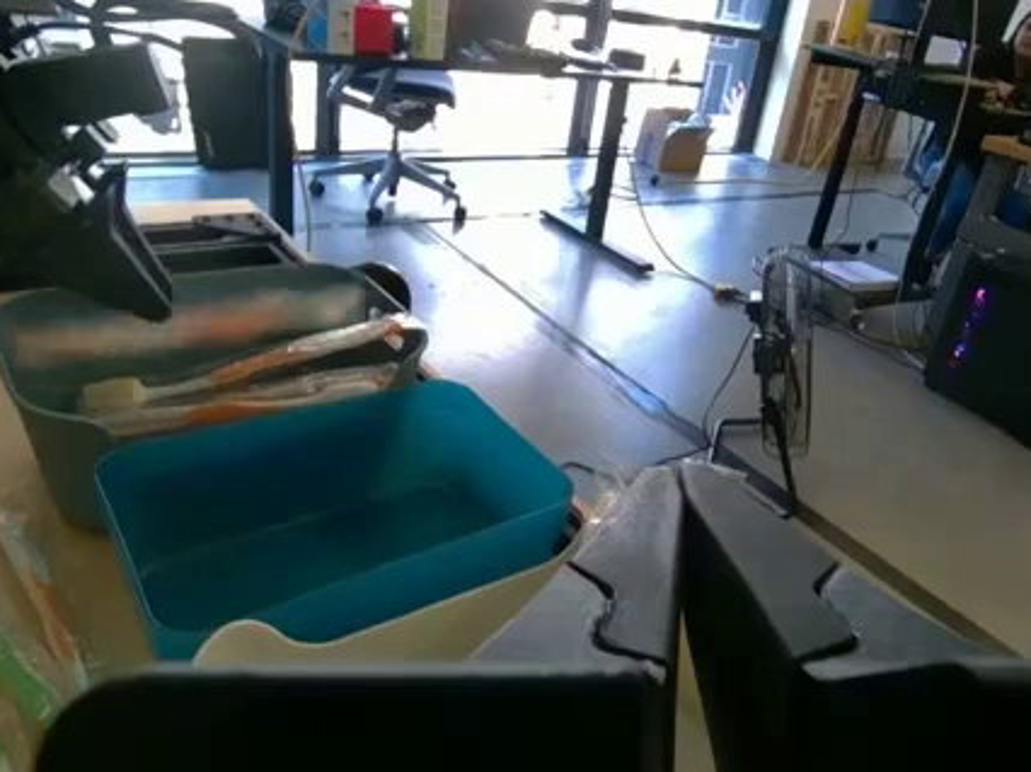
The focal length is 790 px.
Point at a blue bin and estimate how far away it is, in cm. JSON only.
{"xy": [310, 519], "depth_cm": 41.7}
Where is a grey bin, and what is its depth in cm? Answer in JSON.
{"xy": [68, 439], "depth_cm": 34.5}
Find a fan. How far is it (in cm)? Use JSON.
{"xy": [782, 306], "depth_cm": 192.4}
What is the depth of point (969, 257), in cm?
261.5
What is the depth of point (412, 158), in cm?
364.6
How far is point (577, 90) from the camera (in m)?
4.315
